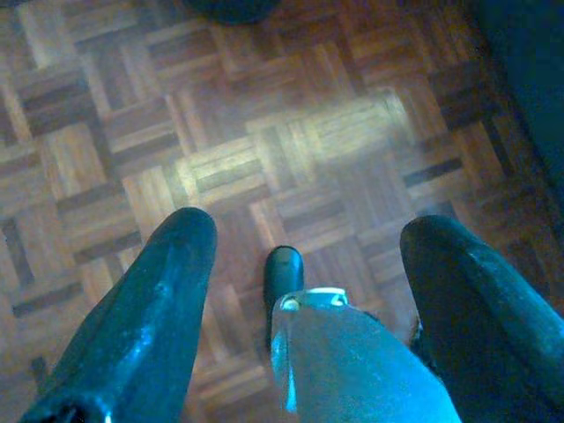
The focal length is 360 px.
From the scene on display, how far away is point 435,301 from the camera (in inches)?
3.32

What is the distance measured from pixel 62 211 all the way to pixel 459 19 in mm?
858

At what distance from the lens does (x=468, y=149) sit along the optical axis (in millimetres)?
695

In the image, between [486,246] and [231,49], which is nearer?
[486,246]

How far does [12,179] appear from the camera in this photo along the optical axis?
0.64 meters

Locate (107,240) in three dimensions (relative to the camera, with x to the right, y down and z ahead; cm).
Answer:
(-31.7, 5.2, 64.4)

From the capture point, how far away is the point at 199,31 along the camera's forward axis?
68.3 cm

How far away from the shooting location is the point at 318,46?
2.275ft

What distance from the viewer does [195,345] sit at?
8.0 centimetres

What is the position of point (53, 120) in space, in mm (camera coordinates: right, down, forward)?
(-423, -168, 655)

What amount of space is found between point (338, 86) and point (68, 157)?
1.714 feet

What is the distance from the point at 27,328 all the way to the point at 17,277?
0.303 ft

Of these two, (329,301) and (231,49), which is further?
(231,49)

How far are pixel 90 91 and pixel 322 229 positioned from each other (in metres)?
0.51

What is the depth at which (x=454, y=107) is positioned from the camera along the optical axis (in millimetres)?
701

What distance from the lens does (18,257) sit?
2.084 feet

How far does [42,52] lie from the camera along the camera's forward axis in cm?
66.5

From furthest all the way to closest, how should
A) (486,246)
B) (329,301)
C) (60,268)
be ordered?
(60,268), (329,301), (486,246)

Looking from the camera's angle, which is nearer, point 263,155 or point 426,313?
point 426,313

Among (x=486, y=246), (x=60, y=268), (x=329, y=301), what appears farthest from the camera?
(x=60, y=268)

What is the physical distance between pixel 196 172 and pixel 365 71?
1.249 ft

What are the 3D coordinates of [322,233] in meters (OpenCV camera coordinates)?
(0.073, 0.040, 0.663)
